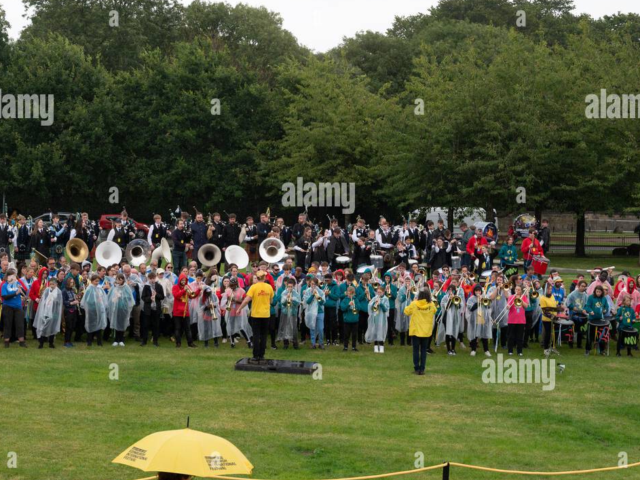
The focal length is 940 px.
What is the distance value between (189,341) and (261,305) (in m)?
4.02

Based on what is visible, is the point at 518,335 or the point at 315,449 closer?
the point at 315,449

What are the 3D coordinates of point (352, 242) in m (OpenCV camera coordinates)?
(1.06, 0.09, 30.62)

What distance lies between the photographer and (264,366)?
20.0 metres

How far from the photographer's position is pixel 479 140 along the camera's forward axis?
40.6 meters

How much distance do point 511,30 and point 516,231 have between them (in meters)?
21.9

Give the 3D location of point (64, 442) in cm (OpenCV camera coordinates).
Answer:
(-381, 302, 1406)

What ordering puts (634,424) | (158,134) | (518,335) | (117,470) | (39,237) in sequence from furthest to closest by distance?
(158,134) > (39,237) > (518,335) > (634,424) > (117,470)

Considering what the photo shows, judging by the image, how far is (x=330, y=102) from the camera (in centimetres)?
4866

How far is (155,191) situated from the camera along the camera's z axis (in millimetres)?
51827

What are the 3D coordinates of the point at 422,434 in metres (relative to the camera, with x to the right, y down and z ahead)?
(1.63, 3.11, 15.03)

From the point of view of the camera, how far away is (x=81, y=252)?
28.8 meters

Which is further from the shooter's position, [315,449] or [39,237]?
[39,237]

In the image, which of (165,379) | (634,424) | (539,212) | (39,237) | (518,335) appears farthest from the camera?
(539,212)

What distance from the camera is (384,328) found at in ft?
76.0

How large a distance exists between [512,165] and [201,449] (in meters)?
32.8

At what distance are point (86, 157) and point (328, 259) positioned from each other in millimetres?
26136

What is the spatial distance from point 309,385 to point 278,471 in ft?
19.4

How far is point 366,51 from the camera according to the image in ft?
235

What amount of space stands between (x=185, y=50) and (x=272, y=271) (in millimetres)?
30862

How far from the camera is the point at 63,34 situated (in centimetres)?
7195

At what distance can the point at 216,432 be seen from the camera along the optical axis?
14.8m

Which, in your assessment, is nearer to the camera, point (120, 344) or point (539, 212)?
point (120, 344)
